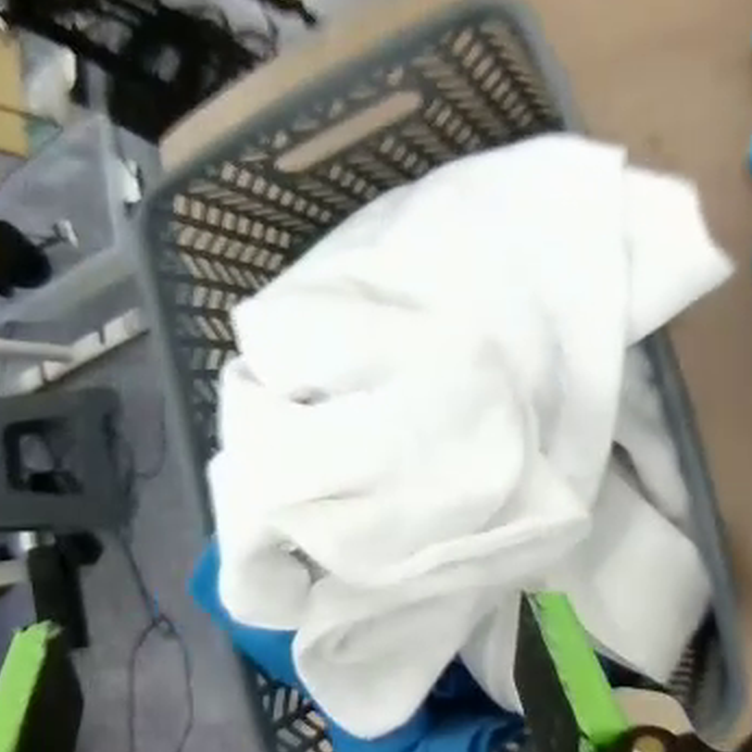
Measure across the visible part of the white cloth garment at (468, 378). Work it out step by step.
True size ~ 19.9 cm
Opposite edges: (450, 658), (483, 155)
Apparent size = sqrt((483 - 450)**2 + (658 - 155)**2) = 504 px
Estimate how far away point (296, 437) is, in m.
0.298
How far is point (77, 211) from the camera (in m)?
1.939
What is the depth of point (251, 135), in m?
0.353
